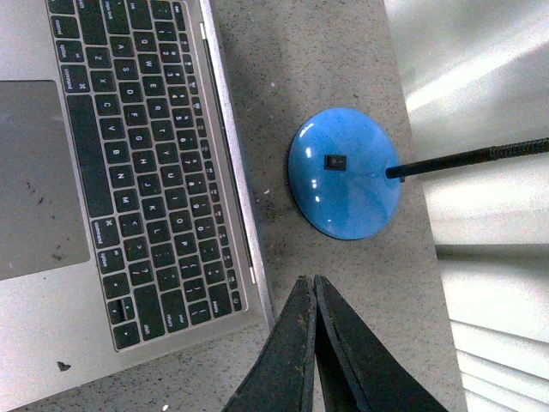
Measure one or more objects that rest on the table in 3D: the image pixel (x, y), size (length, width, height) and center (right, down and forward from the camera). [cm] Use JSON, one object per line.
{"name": "blue round object", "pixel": [339, 160], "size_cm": [13.0, 11.8, 3.4], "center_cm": [7.1, -3.2, 33.6]}

